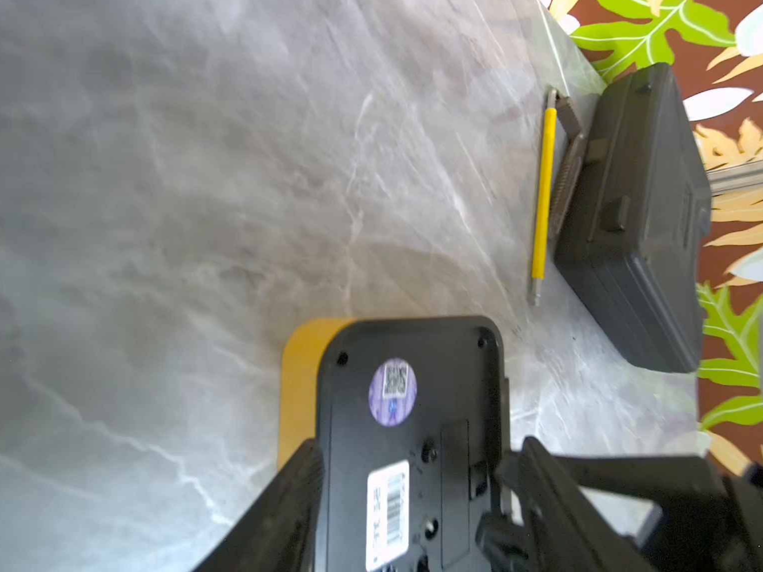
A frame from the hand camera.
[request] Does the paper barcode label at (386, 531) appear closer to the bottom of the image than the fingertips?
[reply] yes
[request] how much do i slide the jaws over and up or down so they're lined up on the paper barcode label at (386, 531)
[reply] 1 cm left, 5 cm down
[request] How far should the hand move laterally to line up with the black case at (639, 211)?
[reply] 17 cm right
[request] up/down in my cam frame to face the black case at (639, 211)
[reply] up
